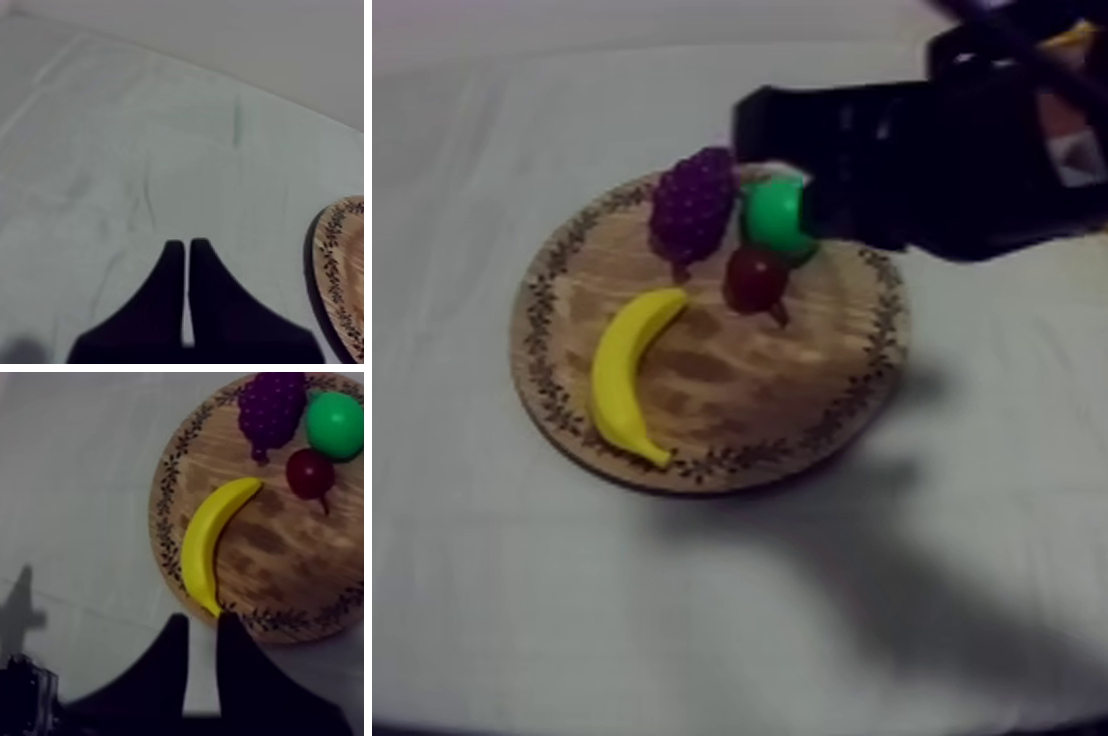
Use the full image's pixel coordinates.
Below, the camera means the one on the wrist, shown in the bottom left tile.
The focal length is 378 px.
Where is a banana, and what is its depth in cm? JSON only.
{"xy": [205, 537], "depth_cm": 38.1}
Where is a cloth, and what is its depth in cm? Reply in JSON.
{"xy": [26, 488], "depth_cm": 59.1}
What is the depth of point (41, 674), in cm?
46.8
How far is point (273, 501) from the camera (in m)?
0.394
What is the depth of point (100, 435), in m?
0.533
